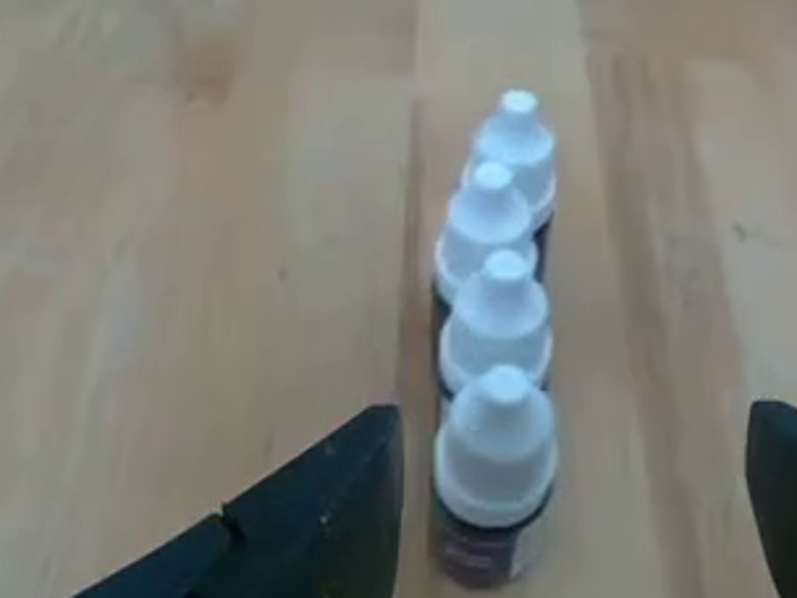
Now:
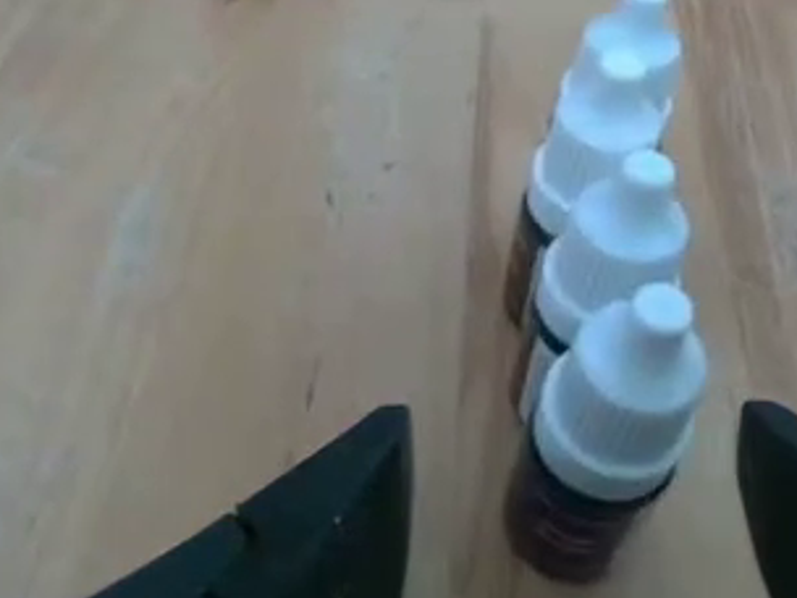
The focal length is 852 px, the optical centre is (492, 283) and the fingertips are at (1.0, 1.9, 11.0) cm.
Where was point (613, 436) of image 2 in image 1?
[485, 478]
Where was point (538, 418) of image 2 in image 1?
[436, 462]
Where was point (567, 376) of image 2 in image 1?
[447, 432]
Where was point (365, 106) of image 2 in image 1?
[310, 187]
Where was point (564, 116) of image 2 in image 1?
[453, 214]
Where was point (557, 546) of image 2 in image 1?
[464, 563]
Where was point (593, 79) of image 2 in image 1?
[472, 186]
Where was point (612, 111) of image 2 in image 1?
[488, 211]
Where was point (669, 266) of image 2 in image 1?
[529, 340]
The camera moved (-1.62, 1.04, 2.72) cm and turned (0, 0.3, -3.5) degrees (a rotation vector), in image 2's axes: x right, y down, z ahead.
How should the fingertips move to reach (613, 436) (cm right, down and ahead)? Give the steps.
In image 1: (485, 478)
Lens distortion: small
With the camera's turn undone = (485, 478) rotated by (0, -0.3, 3.5) degrees = (469, 477)
Disparity in x = 469 − 613 = -144 px
Pixels from centre = 469 − 492 = -23 px
Depth = (focal length × move right − pixels from centre × move ahead) ÷ disparity = (852 × (-1.62) − (-23) × 2.72) ÷ (-144) = (-1380.24 − (-62.56)) ÷ (-144) = -1317.68 ÷ (-144) = 9.2 cm
Right of the camera = (x − centre x) × depth ÷ focal length = (613 − 492) × 9.2 ÷ 852 = 1.3 cm
Down from the camera = (y − centre y) × depth ÷ focal length = (436 − 283) × 9.2 ÷ 852 = 1.7 cm
From the fingertips = (right, down, depth) − fingertips = (1.3, 1.7, 9.2) − (1.0, 1.9, 11.0) = (0.3, -0.2, -1.8) cm
Would the fingertips close on that exact spot? yes
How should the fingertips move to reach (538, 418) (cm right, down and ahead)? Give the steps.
In image 1: (436, 462)
Lens distortion: small
With the camera's turn undone = (436, 462) rotated by (0, -0.3, 3.5) degrees = (421, 458)
Disparity in x = 421 − 538 = -117 px
Pixels from centre = 421 − 492 = -71 px
Depth = (focal length × move right − pixels from centre × move ahead) ÷ disparity = (852 × (-1.62) − (-71) × 2.72) ÷ (-117) = (-1380.24 − (-193.12)) ÷ (-117) = -1187.12 ÷ (-117) = 10.1 cm
Right of the camera = (x − centre x) × depth ÷ focal length = (538 − 492) × 10.1 ÷ 852 = 0.5 cm
Down from the camera = (y − centre y) × depth ÷ focal length = (418 − 283) × 10.1 ÷ 852 = 1.6 cm
From the fingertips = (right, down, depth) − fingertips = (0.5, 1.6, 10.1) − (1.0, 1.9, 11.0) = (-0.5, -0.3, -0.9) cm
Would the fingertips close on that exact spot? yes
